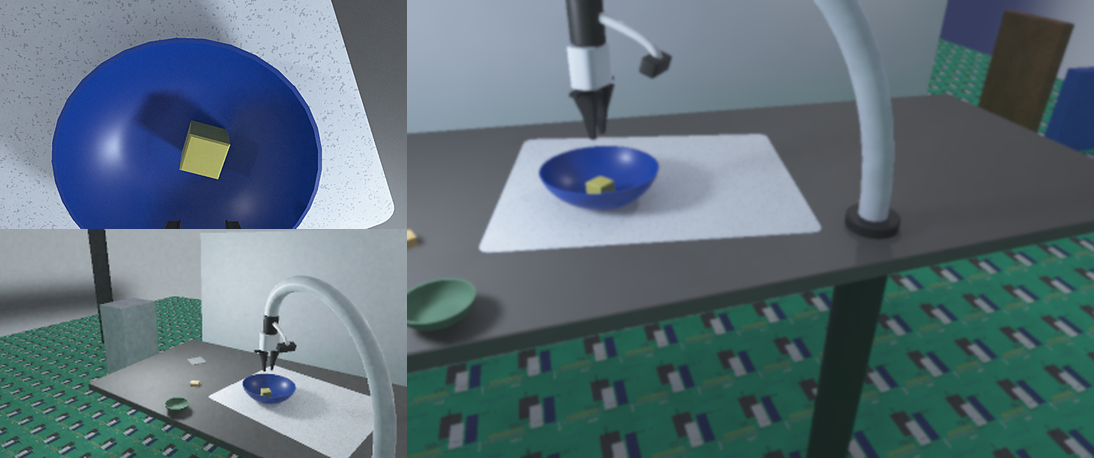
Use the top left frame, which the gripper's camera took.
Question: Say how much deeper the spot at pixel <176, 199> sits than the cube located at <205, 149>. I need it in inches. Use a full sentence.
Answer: The offset in depth of the spot at pixel <176, 199> relative to the cube located at <205, 149> is 1.9 inches.

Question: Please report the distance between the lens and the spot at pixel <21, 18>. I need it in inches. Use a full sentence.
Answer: From the lens, the spot at pixel <21, 18> is about 8.5 inches away.

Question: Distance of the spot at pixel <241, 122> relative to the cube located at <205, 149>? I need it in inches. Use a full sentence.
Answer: The spot at pixel <241, 122> lies at a distance from the cube located at <205, 149> of about 1.8 inches.

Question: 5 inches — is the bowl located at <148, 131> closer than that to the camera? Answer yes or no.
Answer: No.

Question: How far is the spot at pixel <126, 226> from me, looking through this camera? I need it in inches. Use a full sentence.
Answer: In camera coordinates, the spot at pixel <126, 226> has a depth of 9.5 inches.

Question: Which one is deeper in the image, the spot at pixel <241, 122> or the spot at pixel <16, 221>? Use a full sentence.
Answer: As for the spot at pixel <16, 221> and the spot at pixel <241, 122>, the farther away is the spot at pixel <16, 221>.

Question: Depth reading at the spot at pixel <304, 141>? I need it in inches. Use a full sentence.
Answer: The spot at pixel <304, 141> is at a depth of 8.1 inches.

